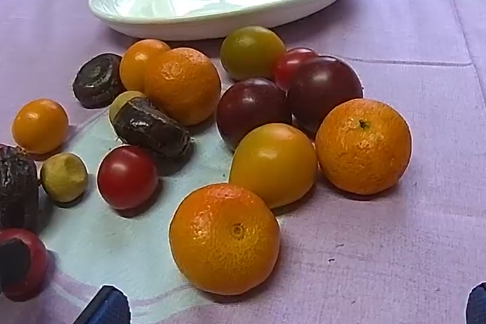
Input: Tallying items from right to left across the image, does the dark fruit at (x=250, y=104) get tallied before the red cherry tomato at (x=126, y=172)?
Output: yes
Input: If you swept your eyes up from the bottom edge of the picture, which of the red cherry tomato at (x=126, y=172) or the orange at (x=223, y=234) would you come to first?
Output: the orange
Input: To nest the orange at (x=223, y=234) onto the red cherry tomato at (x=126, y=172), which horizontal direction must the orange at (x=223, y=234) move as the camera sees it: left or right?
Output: left
